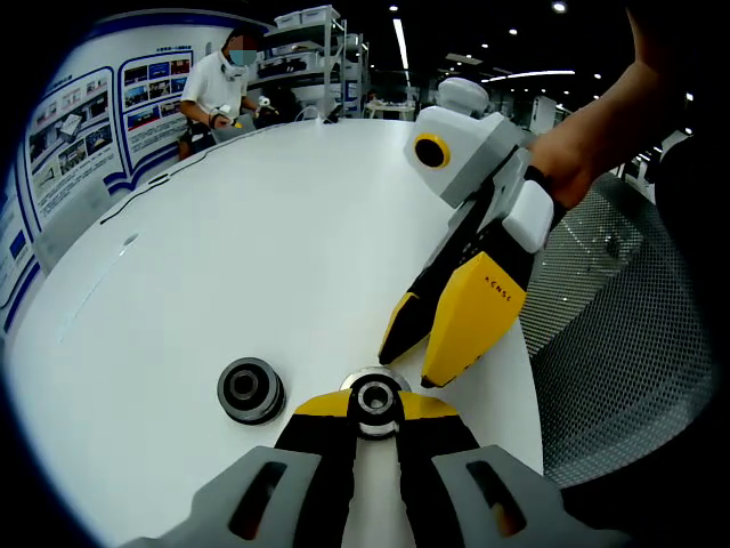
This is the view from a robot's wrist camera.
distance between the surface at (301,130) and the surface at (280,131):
15 cm
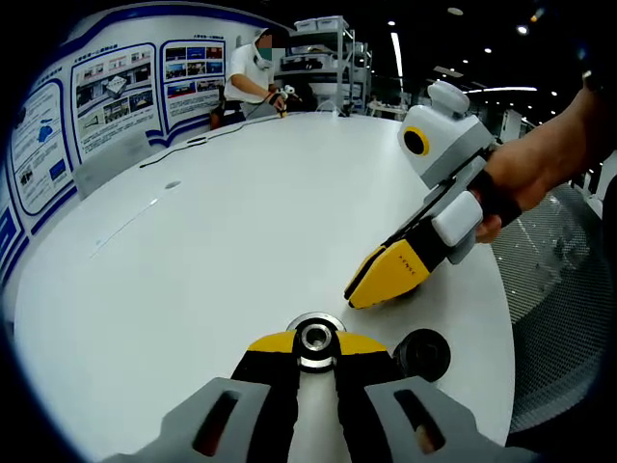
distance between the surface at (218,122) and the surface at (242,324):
244 cm
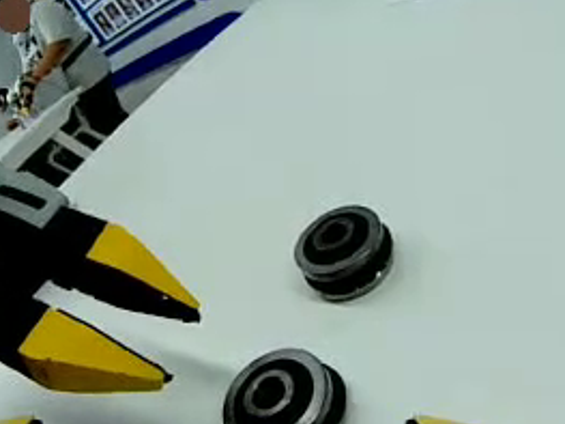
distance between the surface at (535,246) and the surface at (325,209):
12 cm
